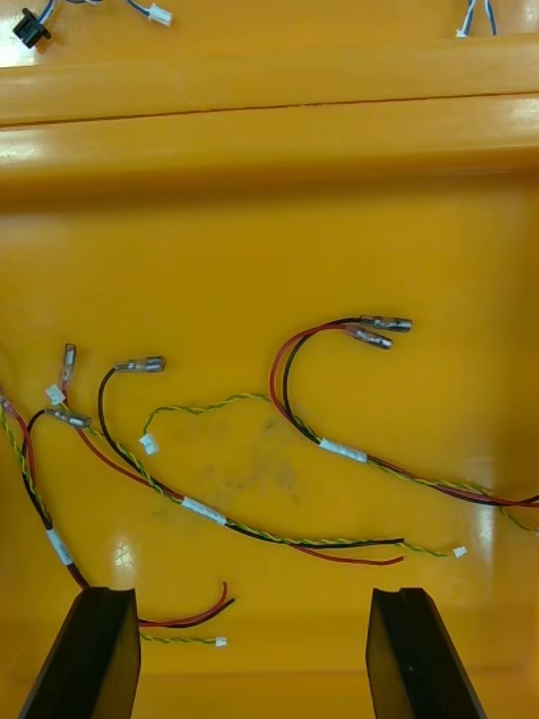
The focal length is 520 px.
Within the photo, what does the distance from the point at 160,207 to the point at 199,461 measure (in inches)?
4.73

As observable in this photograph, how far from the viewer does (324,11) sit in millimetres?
197

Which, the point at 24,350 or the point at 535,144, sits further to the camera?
the point at 24,350

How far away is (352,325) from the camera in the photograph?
234mm

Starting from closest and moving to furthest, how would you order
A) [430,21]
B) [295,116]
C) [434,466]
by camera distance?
[295,116] < [430,21] < [434,466]

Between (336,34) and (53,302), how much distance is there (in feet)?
0.530

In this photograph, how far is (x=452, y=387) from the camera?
0.244 meters

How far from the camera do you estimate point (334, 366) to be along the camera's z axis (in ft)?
0.787

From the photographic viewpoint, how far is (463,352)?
0.783 ft

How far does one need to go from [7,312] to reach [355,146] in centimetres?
16.8

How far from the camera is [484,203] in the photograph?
0.219 metres

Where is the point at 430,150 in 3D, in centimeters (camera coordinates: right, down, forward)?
(4.8, -6.2, 15.3)

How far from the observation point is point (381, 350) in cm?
23.8

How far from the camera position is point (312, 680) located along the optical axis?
0.960 ft

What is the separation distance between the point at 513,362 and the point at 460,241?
0.205 feet

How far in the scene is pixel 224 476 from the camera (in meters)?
0.256

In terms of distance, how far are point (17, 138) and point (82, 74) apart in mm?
27

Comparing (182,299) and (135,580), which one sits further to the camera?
(135,580)

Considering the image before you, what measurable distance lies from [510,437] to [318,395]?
96mm

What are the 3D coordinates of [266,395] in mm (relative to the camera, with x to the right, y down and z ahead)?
(-1, 17, 244)

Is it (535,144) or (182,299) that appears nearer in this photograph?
(535,144)

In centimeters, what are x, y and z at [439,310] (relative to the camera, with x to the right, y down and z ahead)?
(7.5, -2.2, 23.3)

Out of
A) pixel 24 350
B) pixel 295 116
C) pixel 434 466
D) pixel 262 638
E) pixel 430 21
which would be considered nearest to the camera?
pixel 295 116
